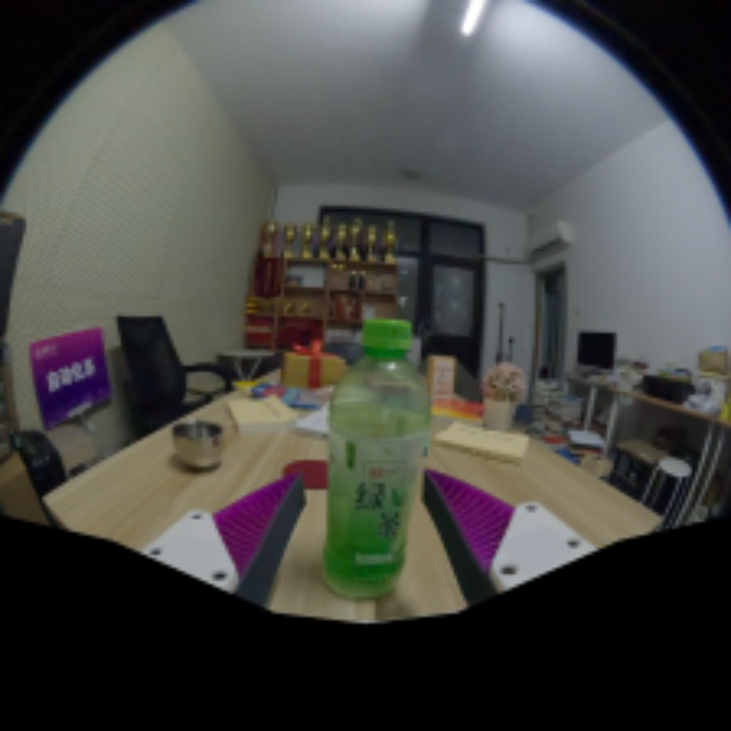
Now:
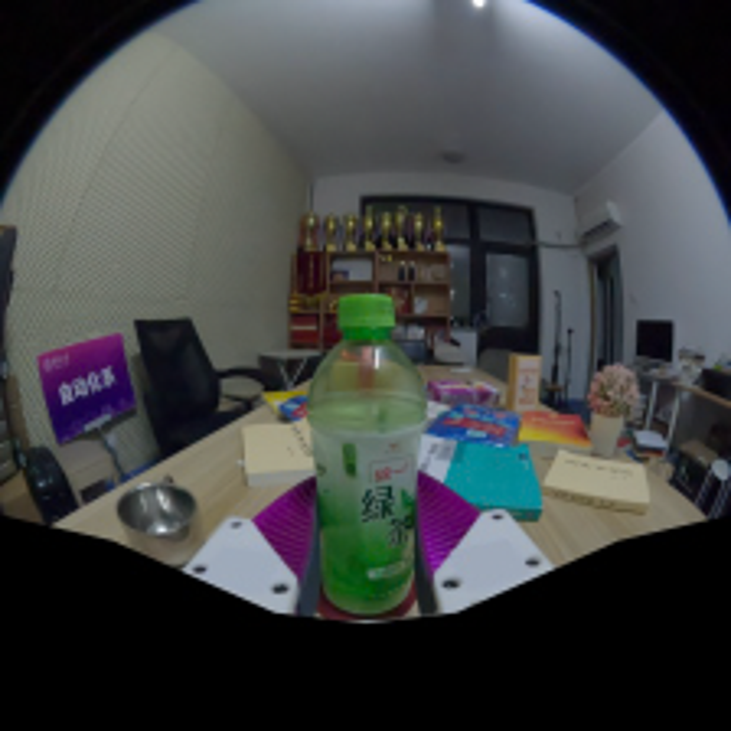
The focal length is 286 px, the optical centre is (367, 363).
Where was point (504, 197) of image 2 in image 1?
[457, 213]
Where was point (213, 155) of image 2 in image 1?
[192, 161]
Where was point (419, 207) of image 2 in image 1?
[374, 220]
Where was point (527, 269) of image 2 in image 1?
[473, 281]
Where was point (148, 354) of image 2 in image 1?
[128, 347]
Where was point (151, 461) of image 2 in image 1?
[123, 449]
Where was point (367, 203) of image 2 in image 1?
[325, 214]
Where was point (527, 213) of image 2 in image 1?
[478, 229]
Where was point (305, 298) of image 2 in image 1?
[261, 301]
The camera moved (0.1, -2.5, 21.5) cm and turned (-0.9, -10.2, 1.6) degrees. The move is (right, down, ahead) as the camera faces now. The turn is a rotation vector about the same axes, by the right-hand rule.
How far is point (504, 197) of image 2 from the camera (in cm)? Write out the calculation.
Match in image 1: (457, 213)
Lens distortion: too large to triangulate
Depth ≈ 290.5 cm
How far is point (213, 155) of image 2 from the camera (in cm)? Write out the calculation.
Match in image 1: (192, 161)
Lens distortion: too large to triangulate
Depth ≈ 137.6 cm
